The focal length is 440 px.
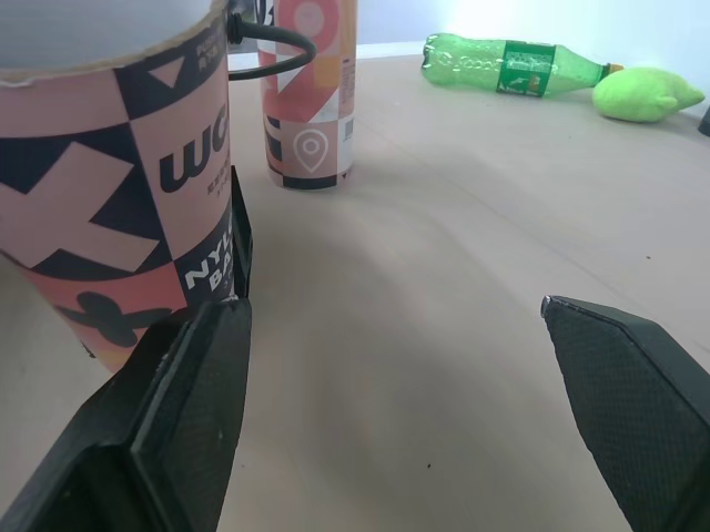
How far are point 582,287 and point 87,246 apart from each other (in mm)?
237

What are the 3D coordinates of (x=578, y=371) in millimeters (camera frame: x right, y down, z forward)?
(45, 21, 87)

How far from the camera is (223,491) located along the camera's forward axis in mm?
74

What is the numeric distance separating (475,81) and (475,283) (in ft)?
1.32

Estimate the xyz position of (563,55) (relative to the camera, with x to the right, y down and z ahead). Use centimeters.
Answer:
(24.7, -25.4, 51.8)

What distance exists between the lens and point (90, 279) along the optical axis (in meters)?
0.11

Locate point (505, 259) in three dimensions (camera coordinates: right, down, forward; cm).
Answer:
(9.0, -0.5, 26.2)

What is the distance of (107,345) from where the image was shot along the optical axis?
136 mm

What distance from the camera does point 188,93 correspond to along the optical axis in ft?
0.31

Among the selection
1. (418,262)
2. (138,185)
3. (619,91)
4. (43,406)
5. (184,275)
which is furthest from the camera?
(619,91)

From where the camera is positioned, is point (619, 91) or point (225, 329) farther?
point (619, 91)

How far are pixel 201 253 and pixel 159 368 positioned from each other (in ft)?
0.23

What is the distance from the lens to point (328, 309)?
0.22 meters

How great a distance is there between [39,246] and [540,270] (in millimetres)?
238

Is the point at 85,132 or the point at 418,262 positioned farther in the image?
the point at 418,262

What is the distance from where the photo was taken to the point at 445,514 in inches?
5.57

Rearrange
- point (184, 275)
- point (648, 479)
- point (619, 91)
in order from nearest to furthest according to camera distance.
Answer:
point (648, 479) → point (184, 275) → point (619, 91)

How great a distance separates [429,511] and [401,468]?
17 millimetres

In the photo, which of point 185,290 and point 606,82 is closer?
point 185,290

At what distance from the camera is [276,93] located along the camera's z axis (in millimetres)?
290

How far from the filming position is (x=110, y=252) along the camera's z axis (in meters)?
0.11

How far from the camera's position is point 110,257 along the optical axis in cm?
10.9
